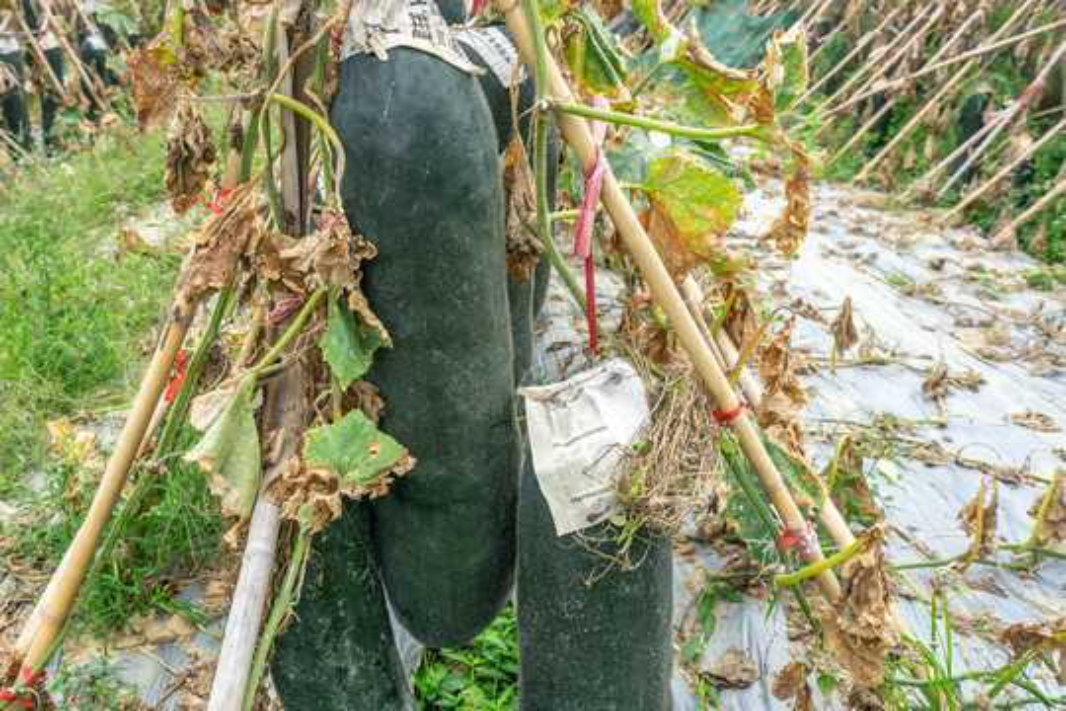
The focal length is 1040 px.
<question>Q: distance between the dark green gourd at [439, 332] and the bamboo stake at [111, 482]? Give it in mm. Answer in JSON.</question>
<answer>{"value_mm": 384}</answer>
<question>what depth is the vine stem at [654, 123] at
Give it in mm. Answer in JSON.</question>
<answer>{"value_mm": 985}</answer>
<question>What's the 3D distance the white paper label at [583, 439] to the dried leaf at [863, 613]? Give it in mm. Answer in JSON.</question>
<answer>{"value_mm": 349}</answer>
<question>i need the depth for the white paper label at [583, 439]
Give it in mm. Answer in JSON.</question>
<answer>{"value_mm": 1066}</answer>
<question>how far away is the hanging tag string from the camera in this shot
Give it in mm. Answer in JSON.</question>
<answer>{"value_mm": 1049}</answer>
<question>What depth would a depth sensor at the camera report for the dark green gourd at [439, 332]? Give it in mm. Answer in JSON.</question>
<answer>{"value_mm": 1076}</answer>
